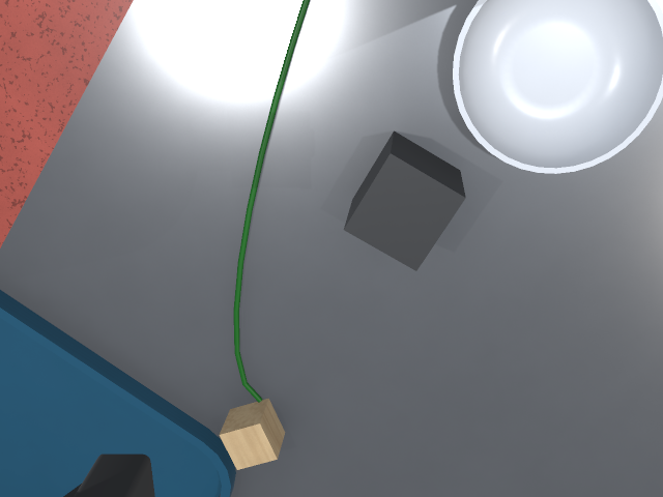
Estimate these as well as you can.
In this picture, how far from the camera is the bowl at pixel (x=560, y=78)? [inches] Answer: The bowl at pixel (x=560, y=78) sits about 14.3 inches away.
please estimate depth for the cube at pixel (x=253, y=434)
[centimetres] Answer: The depth is 43.9 centimetres.
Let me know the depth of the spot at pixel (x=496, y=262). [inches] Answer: 16.1 inches, roughly.
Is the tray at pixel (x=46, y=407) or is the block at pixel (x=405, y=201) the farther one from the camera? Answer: Farther: the tray
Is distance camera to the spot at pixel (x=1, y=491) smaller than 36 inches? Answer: yes
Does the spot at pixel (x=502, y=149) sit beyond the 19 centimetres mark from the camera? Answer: yes
